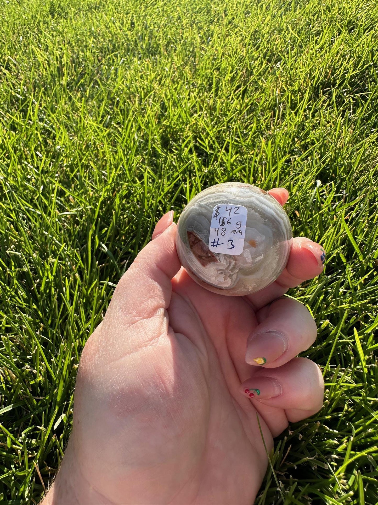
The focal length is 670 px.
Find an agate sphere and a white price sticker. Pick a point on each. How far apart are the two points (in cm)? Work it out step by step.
Agate sphere: pixel (233, 239), depth ≈ 27.3 cm
White price sticker: pixel (227, 229), depth ≈ 27.4 cm
Gap in the image plane ≈ 0.5 cm
Depth gap = 27.4 − 27.3 = 0.1 cm
Straight-line distance = √(gap in the image plane² + depth gap²) = √(0.5² + 0.1²) = 0.5 cm
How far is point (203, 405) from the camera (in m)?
0.287
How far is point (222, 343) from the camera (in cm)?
31.3
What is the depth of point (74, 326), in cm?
31.6
